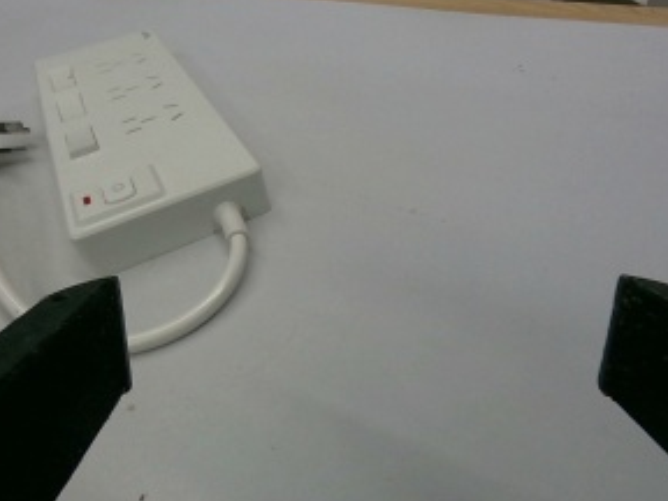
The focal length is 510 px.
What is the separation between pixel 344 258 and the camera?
21.1cm

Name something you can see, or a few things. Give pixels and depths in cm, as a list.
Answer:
- strip (140, 131): 25.4 cm

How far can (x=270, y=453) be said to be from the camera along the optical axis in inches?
6.02

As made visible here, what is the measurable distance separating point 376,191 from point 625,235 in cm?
10.6

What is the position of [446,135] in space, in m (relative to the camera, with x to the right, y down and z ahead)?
(0.060, -0.061, 0.272)

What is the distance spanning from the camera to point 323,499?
142 millimetres

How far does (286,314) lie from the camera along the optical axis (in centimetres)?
19.2

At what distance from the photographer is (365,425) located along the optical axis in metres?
0.157

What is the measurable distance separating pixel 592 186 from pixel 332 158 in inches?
4.86

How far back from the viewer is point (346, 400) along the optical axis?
0.538 feet

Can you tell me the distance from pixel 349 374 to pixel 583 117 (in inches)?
7.85

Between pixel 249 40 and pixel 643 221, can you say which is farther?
pixel 249 40

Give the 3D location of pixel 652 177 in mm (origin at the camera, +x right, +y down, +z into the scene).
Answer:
(144, -33, 232)

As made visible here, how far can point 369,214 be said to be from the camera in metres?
0.231

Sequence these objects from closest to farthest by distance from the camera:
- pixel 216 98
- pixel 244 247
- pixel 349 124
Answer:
pixel 244 247 < pixel 349 124 < pixel 216 98

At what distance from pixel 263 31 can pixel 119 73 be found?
0.136 meters

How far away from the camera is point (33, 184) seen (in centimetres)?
27.2

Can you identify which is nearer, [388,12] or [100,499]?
[100,499]
